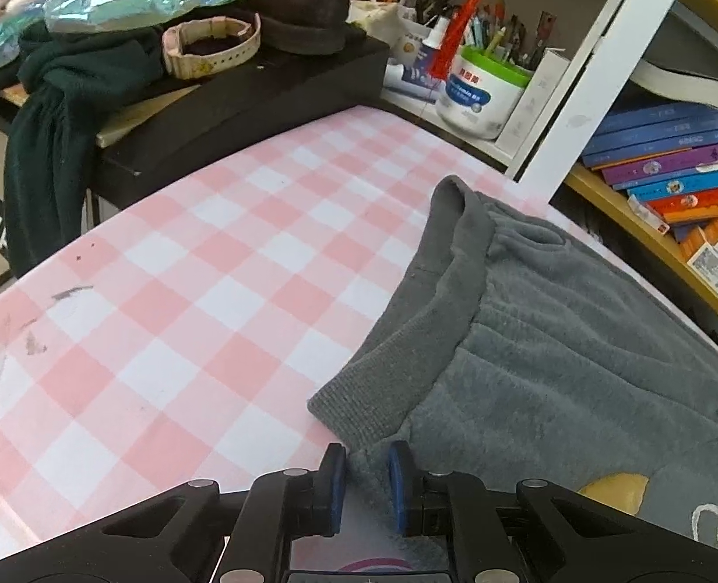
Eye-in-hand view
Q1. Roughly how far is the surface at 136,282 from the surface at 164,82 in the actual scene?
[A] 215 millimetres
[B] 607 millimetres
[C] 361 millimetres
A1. A

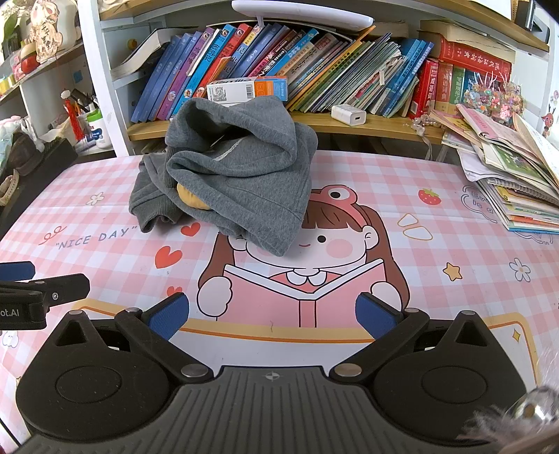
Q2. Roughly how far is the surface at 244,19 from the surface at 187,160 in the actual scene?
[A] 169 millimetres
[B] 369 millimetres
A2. B

